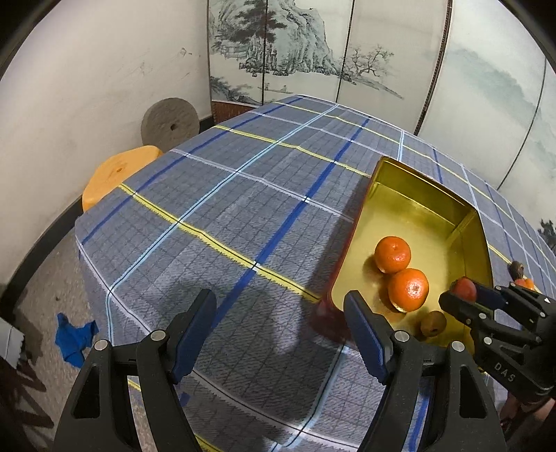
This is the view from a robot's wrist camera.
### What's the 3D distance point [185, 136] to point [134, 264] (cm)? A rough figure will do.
148 cm

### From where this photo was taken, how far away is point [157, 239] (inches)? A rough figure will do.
8 in

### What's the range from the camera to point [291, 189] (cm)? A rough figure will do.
27 cm

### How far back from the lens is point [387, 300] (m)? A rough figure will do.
0.18 m

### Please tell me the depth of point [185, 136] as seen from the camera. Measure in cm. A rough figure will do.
134 cm

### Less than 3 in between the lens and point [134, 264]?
no

